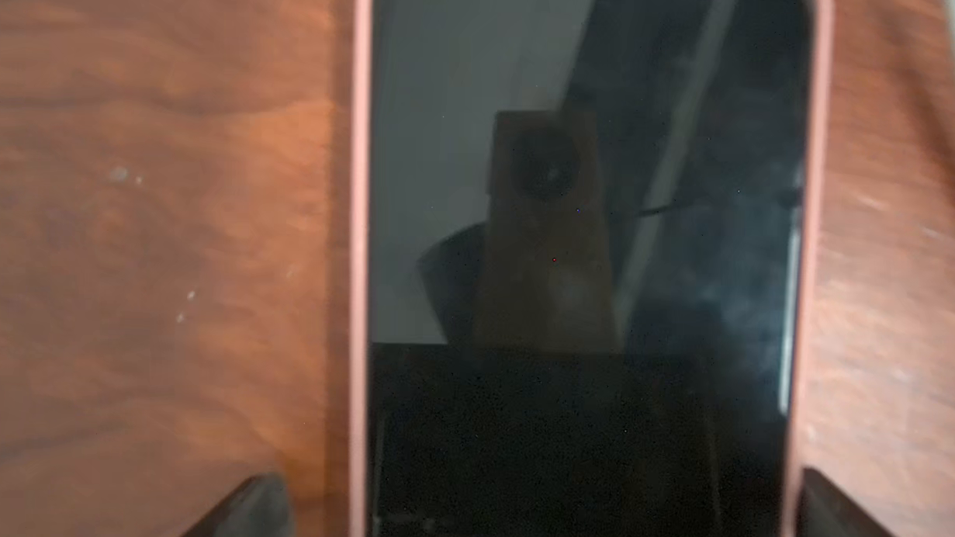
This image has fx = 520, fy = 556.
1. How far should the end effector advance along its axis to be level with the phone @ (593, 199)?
1.9 cm.
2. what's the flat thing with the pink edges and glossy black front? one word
phone
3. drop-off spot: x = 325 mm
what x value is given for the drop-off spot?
the drop-off spot is at x = 325 mm.
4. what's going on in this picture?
a pink-edged phone with a dark, reflective screen is lying face up on a brown wood-look surface, with dark gripper tips at the bottom edge.
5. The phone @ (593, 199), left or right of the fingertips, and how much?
Right 1.0 cm.
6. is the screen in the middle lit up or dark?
dark, looks off
